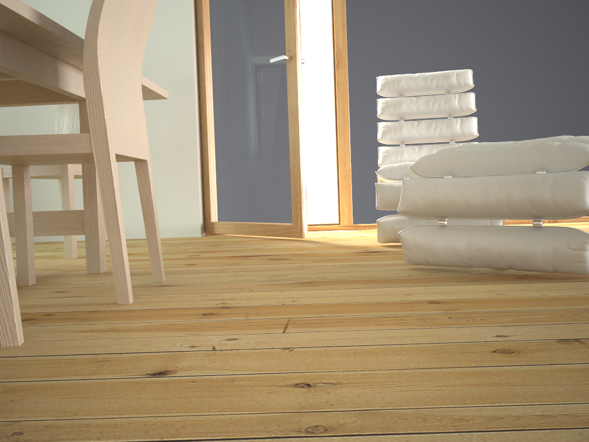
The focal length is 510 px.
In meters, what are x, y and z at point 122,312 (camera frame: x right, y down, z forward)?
(-0.41, 0.25, 1.21)

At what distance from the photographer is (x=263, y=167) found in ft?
9.94

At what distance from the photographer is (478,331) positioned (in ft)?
3.12

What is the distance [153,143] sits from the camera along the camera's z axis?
132 inches

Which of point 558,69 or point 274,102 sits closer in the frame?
point 274,102

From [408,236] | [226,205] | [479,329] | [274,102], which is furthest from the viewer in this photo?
[226,205]

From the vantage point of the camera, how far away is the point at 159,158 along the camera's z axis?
335 cm

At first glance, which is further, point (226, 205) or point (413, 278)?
point (226, 205)

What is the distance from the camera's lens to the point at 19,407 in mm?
673

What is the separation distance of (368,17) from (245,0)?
88cm

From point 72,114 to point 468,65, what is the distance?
2515mm

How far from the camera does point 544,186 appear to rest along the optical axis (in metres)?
1.42

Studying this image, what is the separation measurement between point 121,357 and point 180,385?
190mm

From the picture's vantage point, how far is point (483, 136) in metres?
3.45

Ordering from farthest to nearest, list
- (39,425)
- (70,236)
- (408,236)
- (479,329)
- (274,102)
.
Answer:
(274,102)
(70,236)
(408,236)
(479,329)
(39,425)

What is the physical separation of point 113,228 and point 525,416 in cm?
103

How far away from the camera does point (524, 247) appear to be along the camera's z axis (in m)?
1.45

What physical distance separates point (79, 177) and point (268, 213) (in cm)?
105

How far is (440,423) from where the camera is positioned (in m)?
0.58

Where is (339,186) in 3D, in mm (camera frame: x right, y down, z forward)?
(306, -130, 3505)

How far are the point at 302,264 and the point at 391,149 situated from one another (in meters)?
1.29

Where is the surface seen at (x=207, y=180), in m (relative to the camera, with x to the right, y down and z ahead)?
(-0.59, -0.17, 3.42)

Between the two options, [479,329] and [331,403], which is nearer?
[331,403]
